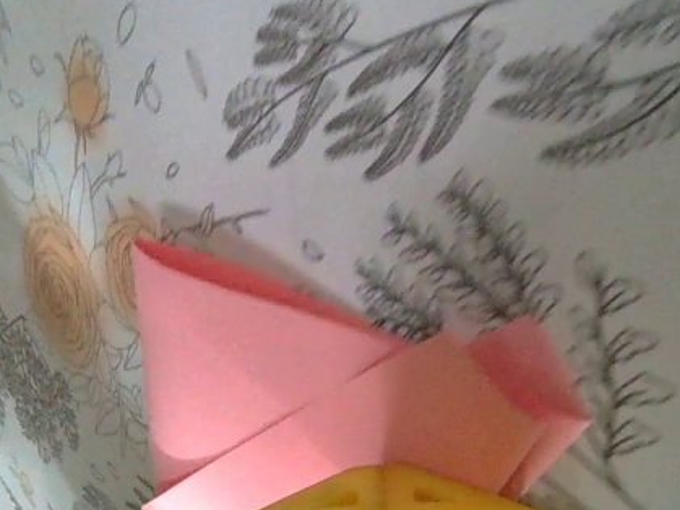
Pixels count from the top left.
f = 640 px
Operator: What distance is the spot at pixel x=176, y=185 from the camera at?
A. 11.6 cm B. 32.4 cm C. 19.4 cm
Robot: A
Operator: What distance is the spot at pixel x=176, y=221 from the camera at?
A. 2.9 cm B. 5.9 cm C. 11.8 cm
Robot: C
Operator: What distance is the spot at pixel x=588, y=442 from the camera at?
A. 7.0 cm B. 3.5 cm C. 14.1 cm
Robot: A
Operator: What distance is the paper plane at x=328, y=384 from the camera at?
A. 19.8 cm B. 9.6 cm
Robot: B
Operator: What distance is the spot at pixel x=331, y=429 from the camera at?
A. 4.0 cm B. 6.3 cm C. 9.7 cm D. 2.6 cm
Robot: C
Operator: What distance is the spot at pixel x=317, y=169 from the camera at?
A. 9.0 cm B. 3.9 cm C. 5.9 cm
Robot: A
